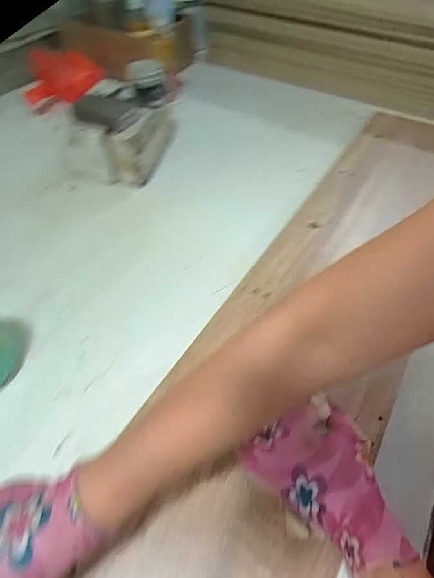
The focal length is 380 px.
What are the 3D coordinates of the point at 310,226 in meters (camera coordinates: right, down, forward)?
(0.155, -0.103, 0.628)

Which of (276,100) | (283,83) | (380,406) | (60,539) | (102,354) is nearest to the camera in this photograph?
(60,539)

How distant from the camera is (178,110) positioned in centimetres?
94.7

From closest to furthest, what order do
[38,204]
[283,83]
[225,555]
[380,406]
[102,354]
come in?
[225,555]
[380,406]
[102,354]
[38,204]
[283,83]

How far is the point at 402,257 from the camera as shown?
223mm

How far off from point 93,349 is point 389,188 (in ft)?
1.900

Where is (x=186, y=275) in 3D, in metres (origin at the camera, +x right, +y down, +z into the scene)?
(-0.048, -0.021, 0.594)

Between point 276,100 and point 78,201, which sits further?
point 276,100

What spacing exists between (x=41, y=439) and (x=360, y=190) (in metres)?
0.638

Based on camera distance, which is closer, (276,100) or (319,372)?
(319,372)

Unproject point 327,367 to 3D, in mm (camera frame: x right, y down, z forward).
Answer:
(78, 55, 268)

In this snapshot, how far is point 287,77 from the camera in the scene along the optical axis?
115.0 cm

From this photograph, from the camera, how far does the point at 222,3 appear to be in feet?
3.374

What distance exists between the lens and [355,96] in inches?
42.07

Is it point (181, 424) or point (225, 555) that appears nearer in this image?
point (181, 424)

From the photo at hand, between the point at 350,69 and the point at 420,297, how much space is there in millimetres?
1077

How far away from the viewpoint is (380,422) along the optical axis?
408 mm

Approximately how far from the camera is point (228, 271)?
61.8 cm

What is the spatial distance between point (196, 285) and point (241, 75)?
2.800 ft

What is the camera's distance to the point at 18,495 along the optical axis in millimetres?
280

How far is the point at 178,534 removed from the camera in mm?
335

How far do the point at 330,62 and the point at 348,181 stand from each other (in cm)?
53.3

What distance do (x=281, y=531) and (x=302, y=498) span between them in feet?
0.135
